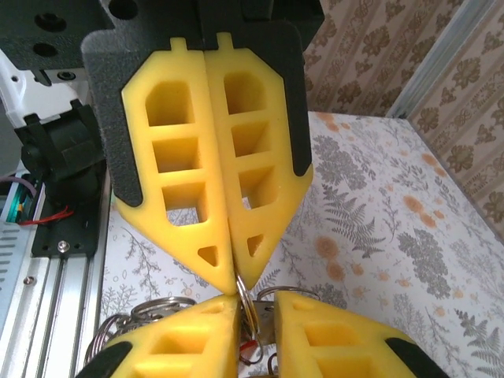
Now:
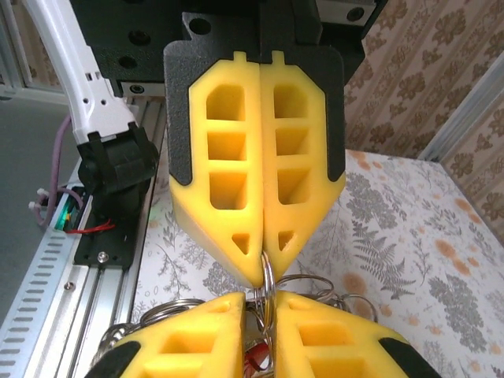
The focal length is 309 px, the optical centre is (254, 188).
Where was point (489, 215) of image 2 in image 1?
[453, 167]
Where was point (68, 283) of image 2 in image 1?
[28, 278]
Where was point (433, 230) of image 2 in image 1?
[401, 187]
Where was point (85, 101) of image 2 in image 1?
[14, 79]
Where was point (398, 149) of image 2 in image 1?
[366, 107]
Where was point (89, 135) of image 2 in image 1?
[25, 118]
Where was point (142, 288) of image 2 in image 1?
[110, 274]
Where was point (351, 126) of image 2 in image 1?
[318, 87]
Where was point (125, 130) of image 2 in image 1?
[68, 109]
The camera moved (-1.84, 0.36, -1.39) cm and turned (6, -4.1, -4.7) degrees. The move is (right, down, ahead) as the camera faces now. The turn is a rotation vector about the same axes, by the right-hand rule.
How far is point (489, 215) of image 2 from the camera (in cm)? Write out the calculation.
Same point in image 1: (453, 167)
Lens distortion: small
Corrected for the turn = (453, 167) rotated by (-6, 4.1, 4.7) degrees = (486, 217)
Shift in x = 486 − 489 = -3 px, too small to triangulate
Depth ≈ 71.2 cm
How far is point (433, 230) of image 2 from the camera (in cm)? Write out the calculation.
Same point in image 1: (401, 187)
Lens distortion: small
Corrected for the turn = (401, 187) rotated by (-6, 4.1, 4.7) degrees = (429, 234)
Shift in x = 429 − 433 = -4 px, too small to triangulate
Depth ≈ 61.6 cm
